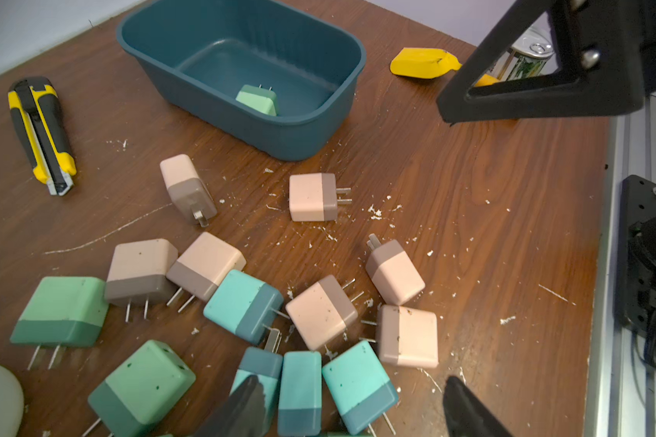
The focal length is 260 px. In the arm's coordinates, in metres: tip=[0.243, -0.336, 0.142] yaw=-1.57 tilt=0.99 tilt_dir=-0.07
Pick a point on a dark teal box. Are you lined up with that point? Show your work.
Dark teal box: pixel (291, 138)
Spot straight below the gripper: (335, 386)
Error right in the image ≈ -0.049 m
Error up in the image ≈ 0.198 m
Image right, in the arm's axes = (cos(yaw), sin(yaw)) = (cos(-1.57), sin(-1.57)) = (0.001, -1.000)
Image up, in the arm's axes = (-sin(yaw), cos(yaw)) = (1.000, 0.001)
Move = error right · image right + error up · image up = -0.049 · (0.001, -1.000) + 0.198 · (1.000, 0.001) = (0.198, 0.049) m
Target = tip + move = (0.243, -0.336) + (0.198, 0.049) = (0.441, -0.287) m
Length of the move = √(0.198² + 0.049²) = 0.204 m
Lined up (within 0.02 m)? 0.204 ≥ 0.02, so no
